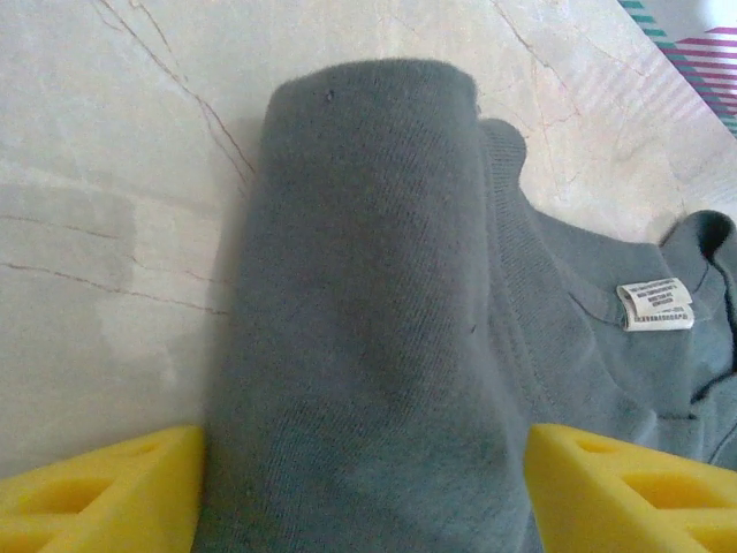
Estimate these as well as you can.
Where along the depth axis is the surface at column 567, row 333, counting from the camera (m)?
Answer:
~0.131 m
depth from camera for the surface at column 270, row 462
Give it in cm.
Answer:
~8.0 cm
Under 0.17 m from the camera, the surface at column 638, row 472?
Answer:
yes
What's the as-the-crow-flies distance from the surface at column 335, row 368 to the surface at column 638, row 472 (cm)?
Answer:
~5.1 cm
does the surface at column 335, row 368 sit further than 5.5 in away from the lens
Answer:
no
